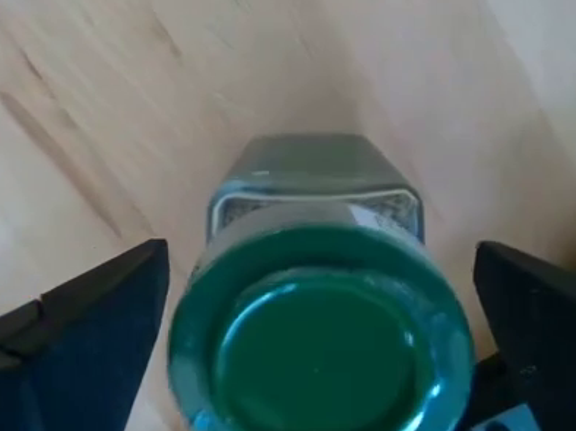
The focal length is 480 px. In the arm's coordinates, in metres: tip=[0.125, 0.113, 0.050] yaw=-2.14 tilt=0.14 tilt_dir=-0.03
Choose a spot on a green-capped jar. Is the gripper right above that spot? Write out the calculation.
Green-capped jar: pixel (319, 338)
Where the gripper would land: (328, 261)
Error right in the picture ≈ -0.002 m
Error up in the picture ≈ 0.006 m (measured in the arm's xy plane; from this camera angle, the point appears below the landing spot)
Picture right, in the arm's axes = (cos(yaw), sin(yaw)) = (cos(-2.14), sin(-2.14)) = (-0.539, -0.842)
Picture up, in the arm's axes = (-sin(yaw), cos(yaw)) = (0.842, -0.539)
Move = error right * picture right + error up * picture up = -0.002 * (-0.539, -0.842) + 0.006 * (0.842, -0.539) = (0.006, -0.002) m
New position = tip + move = (0.125, 0.113) + (0.006, -0.002) = (0.131, 0.111) m
Distance to move = sqrt(0.006^2 + (-0.002)^2) = 0.006 m
Lined up (within 0.02 m)? 0.006 < 0.02, so yes
